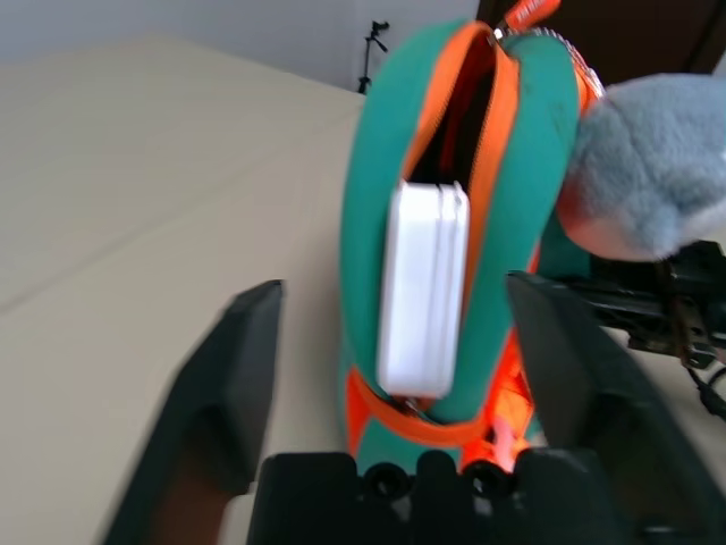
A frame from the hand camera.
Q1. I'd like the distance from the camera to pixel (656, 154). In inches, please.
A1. ~6.3 in.

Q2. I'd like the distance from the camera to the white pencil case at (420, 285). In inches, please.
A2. ~6.8 in.

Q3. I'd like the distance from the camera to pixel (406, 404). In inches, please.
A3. ~8.2 in.

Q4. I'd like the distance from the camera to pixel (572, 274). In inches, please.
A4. ~10.4 in.

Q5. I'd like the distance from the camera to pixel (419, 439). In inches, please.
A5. ~8.4 in.

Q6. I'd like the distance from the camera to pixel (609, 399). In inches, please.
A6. ~3.1 in.

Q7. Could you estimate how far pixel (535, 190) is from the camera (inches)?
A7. ~6.7 in.

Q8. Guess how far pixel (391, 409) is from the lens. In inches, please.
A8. ~8.2 in.

